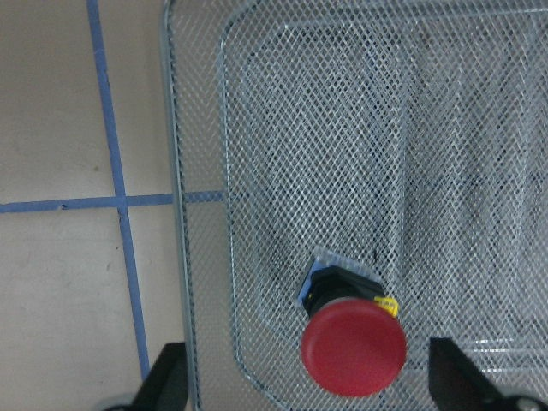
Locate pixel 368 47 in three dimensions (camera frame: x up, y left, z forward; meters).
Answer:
(0.113, -0.065, 0.288)

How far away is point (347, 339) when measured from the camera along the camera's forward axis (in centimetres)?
15.3

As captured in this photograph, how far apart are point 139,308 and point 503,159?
1.154ft

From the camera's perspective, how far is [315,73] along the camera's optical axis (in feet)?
0.960

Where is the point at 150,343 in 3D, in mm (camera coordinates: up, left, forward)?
(-143, 130, 401)

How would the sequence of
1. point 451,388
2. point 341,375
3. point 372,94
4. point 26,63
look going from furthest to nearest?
point 26,63 > point 372,94 > point 341,375 > point 451,388

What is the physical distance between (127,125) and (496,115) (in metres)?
0.309

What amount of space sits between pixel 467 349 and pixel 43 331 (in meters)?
0.405

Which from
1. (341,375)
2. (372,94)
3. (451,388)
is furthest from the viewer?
(372,94)

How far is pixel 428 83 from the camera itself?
29.6 cm

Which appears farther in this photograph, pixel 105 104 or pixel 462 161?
pixel 105 104

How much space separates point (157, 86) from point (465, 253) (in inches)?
11.62

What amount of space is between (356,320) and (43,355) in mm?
394

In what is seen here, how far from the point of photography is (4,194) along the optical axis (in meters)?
0.378

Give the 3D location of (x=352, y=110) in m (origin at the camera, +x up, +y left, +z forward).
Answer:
(0.069, -0.055, 0.296)

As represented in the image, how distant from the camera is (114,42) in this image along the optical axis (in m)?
0.347

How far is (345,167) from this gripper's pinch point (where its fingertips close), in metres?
0.174

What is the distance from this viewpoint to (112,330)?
1.313ft

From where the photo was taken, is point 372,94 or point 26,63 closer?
point 372,94

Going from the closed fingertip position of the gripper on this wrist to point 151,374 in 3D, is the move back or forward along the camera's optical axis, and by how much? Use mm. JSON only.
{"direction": "back", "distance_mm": 38}

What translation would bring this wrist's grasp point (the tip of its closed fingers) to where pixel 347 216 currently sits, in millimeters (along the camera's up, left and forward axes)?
(50, -43, 151)

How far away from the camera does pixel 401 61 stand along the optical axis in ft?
0.953

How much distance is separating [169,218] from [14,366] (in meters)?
0.239

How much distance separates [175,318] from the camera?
1.291 feet

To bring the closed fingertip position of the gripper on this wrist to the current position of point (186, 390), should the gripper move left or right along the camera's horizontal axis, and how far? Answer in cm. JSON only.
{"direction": "left", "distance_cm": 4.5}

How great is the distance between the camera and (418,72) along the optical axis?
29.4cm

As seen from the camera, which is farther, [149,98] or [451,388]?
[149,98]
